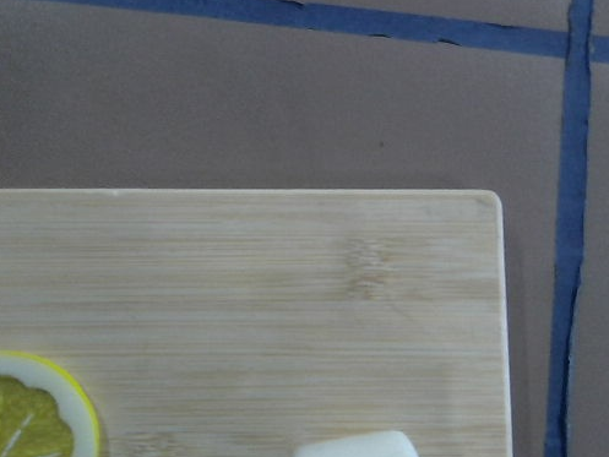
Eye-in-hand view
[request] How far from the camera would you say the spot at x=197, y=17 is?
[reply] 7.9 inches
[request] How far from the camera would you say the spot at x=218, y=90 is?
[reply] 7.8 inches
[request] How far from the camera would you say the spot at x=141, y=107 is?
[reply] 7.7 inches
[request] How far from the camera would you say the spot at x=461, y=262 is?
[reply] 6.9 inches
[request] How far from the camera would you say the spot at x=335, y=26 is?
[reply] 7.9 inches
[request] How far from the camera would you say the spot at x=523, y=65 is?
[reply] 7.8 inches
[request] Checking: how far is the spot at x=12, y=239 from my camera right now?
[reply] 6.9 inches
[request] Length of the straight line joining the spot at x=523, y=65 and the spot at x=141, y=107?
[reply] 5.2 inches
